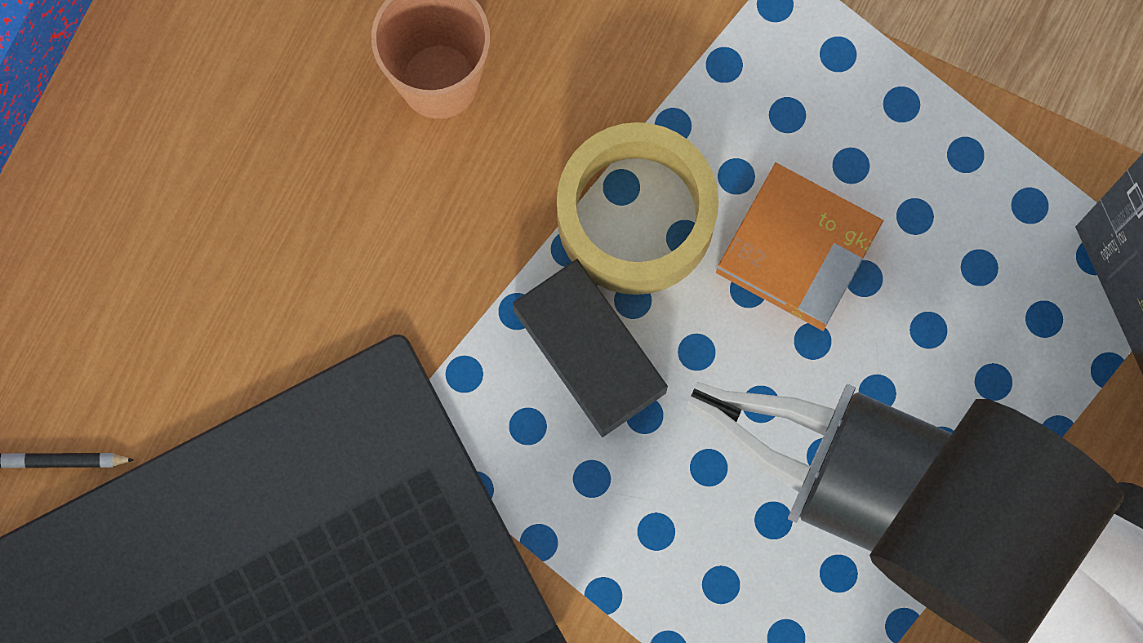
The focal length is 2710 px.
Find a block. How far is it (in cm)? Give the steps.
Pixel: (589, 348)
Edge pixels: (543, 281), (636, 414)
Apparent size = √((636 - 543)² + (414 - 281)²) = 162 px
Actual size ≈ 10.0 cm
Depth = focal length · actual size / apparent size = 2710 · 10.0 / 162 = 167.3 cm
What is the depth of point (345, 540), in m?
1.67
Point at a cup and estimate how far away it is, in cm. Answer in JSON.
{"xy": [432, 52], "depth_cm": 172.6}
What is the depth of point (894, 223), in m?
1.71
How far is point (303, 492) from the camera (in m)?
1.67
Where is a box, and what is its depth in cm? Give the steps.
Pixel: (798, 246)
Edge pixels: (768, 301), (828, 191)
Apparent size = √((828 - 768)² + (301 - 191)²) = 125 px
Actual size ≈ 7.9 cm
Depth = focal length · actual size / apparent size = 2710 · 7.9 / 125 = 171.3 cm
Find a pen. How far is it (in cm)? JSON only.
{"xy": [62, 460], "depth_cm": 167.8}
